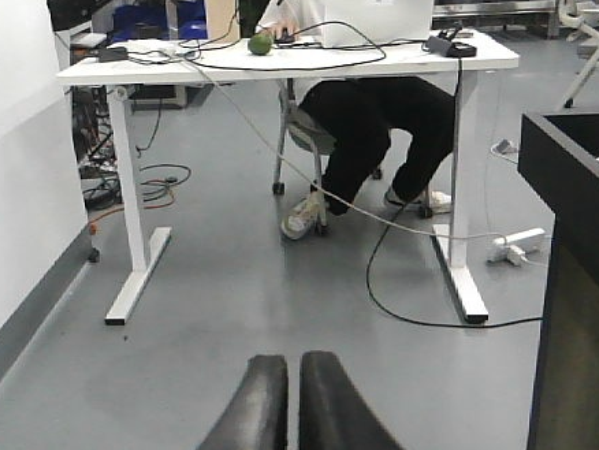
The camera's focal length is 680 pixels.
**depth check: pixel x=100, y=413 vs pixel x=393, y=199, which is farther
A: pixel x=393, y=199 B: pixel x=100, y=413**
A

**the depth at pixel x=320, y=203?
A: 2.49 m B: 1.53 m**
A

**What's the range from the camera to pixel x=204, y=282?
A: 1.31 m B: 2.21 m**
B

